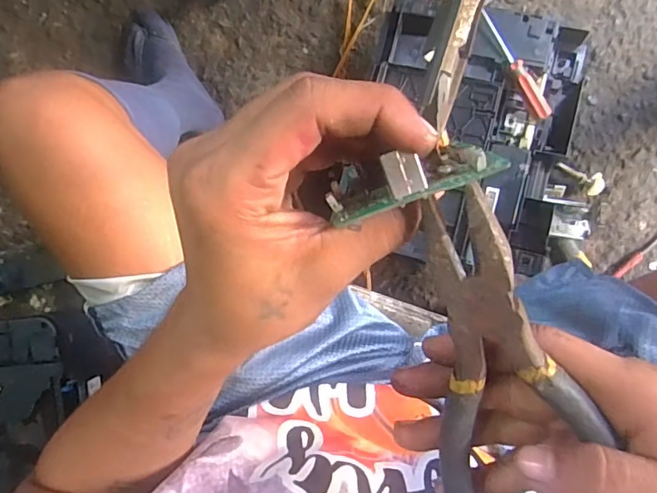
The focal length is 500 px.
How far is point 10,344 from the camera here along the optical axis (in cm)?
79.7

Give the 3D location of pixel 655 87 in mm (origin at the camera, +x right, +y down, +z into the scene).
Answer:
(505, -245, 774)

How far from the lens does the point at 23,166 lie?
37.9 centimetres

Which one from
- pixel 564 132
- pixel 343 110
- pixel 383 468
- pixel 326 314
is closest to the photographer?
pixel 343 110

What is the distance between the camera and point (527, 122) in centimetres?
69.1

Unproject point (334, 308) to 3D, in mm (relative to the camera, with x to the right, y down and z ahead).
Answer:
(6, 62, 503)

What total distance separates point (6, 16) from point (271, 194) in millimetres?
990

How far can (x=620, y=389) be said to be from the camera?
0.186 metres

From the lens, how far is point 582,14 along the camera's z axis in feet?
2.558

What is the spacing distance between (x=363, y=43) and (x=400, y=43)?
10.3 centimetres

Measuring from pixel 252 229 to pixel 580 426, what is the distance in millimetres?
143

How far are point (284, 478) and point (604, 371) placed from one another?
0.649 feet

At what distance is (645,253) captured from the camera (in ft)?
2.546

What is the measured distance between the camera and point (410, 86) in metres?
0.717

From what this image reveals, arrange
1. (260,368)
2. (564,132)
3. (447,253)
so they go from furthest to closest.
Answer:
(564,132) → (260,368) → (447,253)

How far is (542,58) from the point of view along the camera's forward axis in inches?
26.58

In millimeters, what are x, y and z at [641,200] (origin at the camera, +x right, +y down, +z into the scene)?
(488, -71, 782)

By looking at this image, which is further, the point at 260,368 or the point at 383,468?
the point at 260,368

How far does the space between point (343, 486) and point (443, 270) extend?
0.198 metres

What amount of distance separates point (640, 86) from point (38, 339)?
1.016 metres

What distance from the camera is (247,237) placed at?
6.69 inches

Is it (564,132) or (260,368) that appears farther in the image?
(564,132)

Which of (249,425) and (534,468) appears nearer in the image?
(534,468)
